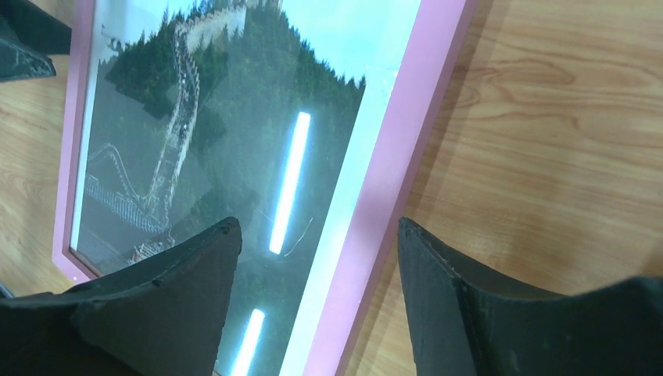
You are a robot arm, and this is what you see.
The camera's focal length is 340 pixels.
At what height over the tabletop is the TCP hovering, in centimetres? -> around 5.2 centimetres
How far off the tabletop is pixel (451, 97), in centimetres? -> around 0.0 centimetres
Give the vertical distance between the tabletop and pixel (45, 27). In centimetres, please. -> around 1.7 centimetres
